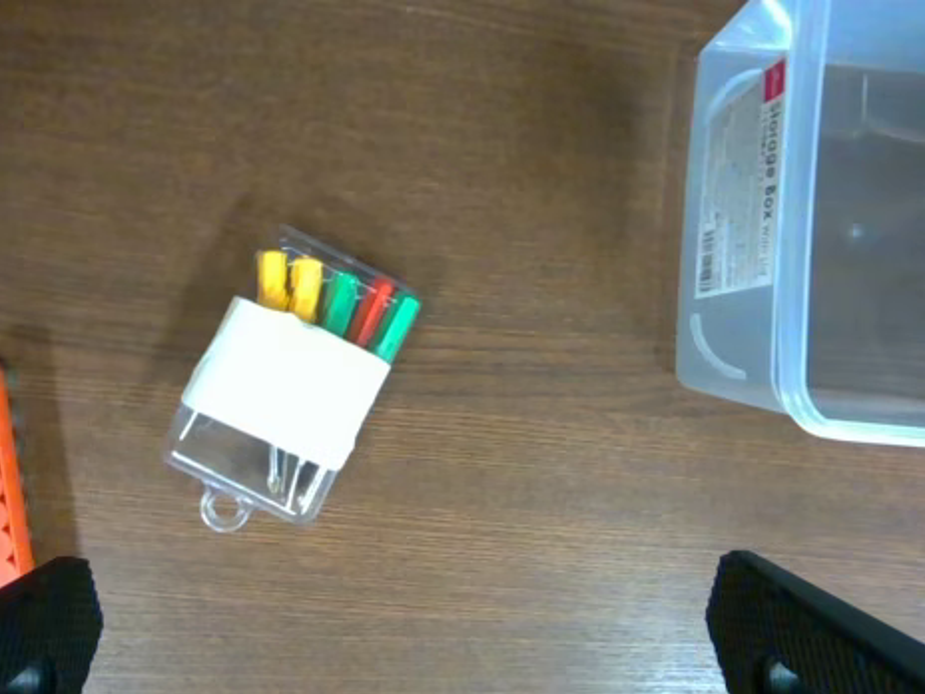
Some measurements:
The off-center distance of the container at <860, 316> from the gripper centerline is 21.9 centimetres right.
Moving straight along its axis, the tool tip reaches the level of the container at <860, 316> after 21.9 centimetres.
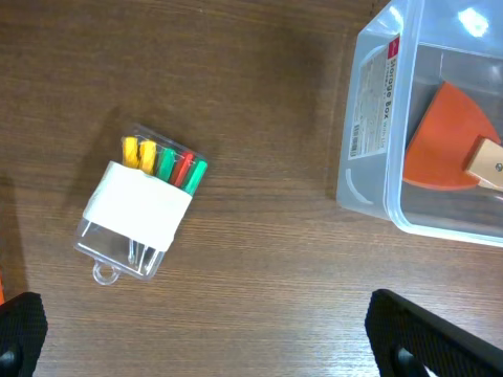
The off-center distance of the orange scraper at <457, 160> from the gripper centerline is 22.7 centimetres right.
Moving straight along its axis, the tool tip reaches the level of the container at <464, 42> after 25.8 centimetres.
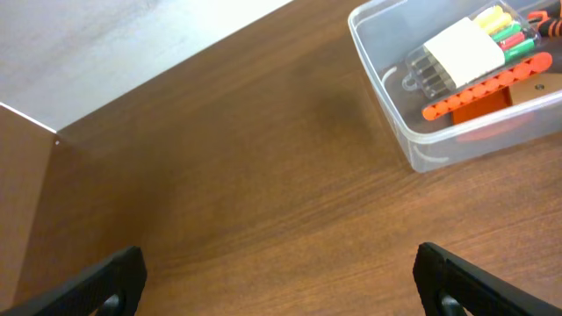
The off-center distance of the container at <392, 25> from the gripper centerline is 13.1 centimetres right.
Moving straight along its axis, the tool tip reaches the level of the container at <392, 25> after 29.9 centimetres.
